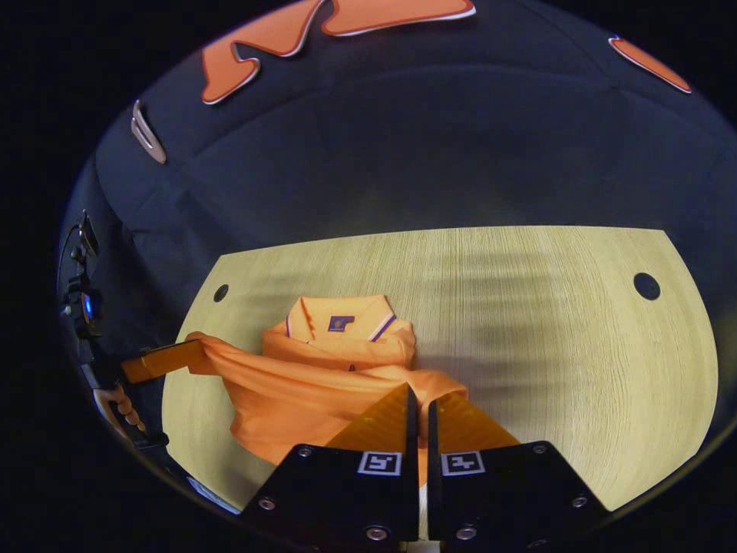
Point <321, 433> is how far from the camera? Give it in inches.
~8.7 in
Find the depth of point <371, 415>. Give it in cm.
~10.3 cm
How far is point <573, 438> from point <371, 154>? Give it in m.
~0.453 m
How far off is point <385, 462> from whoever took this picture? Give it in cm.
~6.1 cm
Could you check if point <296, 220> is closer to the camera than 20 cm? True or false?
false
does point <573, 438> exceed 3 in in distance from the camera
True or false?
true
